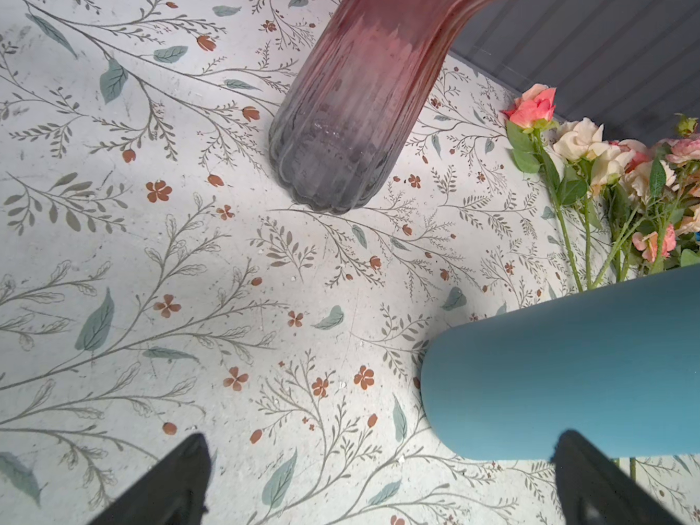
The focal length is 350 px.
end effector to the vase at pixel <672, 362> axial ... 5 centimeters
required lateral move for the vase at pixel <672, 362> ... right
